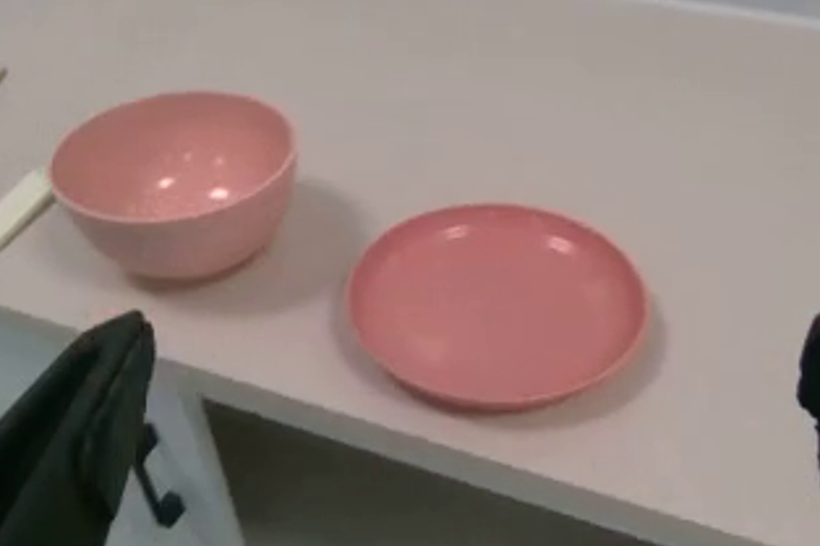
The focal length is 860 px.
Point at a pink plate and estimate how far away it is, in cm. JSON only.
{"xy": [494, 293], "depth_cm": 52.0}
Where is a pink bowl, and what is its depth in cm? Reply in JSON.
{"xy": [176, 163], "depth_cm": 56.7}
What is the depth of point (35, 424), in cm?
9.9
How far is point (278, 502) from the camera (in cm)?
85.0
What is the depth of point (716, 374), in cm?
46.7
